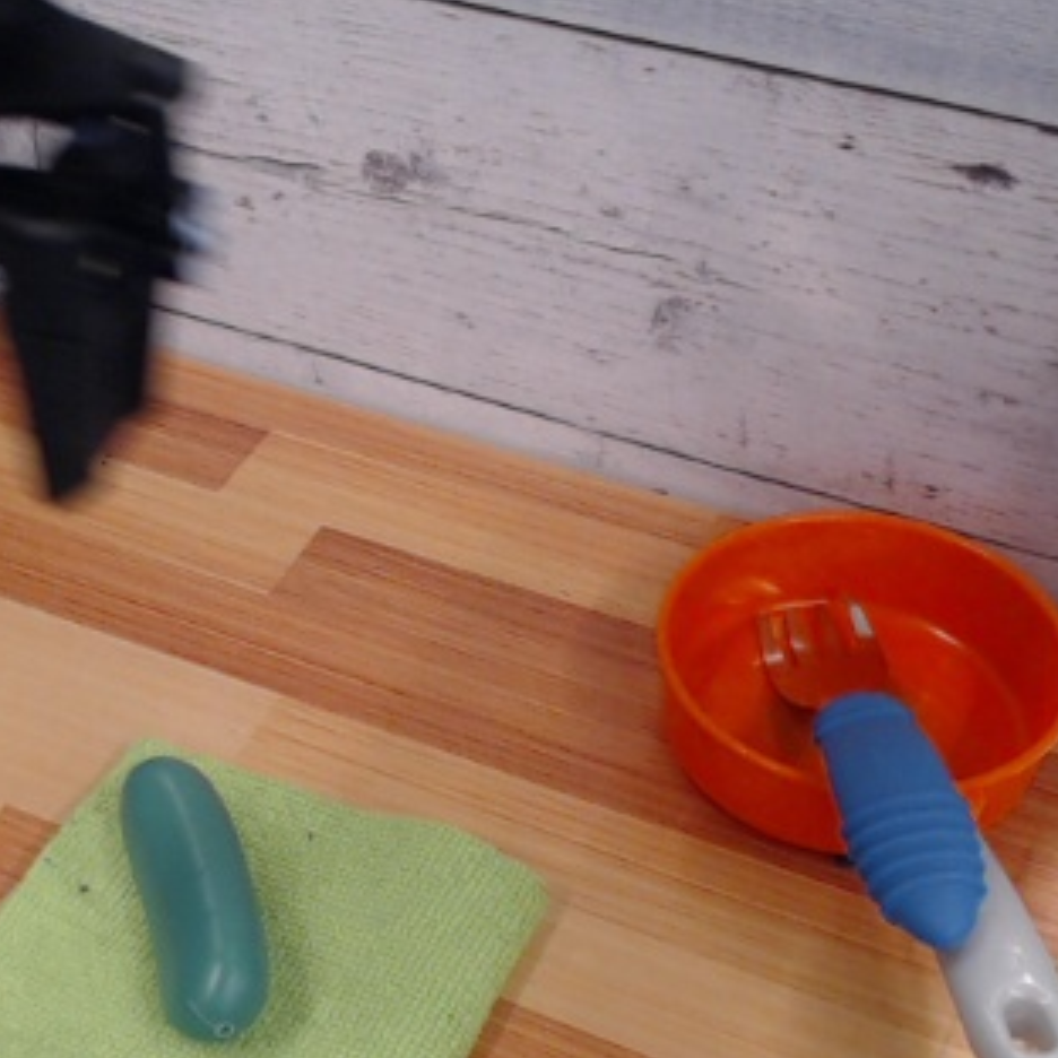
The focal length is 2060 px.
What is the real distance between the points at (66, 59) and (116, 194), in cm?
1.9
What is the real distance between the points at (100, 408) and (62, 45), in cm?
5.2
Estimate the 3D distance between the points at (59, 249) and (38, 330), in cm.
1.5
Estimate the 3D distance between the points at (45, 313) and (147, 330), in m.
0.030
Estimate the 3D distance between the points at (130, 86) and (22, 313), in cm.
3.7
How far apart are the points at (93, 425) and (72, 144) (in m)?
0.041
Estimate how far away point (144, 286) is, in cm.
31.7
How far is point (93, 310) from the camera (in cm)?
29.4
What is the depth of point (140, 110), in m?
0.277
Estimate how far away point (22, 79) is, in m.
0.283
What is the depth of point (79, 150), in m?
0.290
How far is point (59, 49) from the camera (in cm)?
28.8
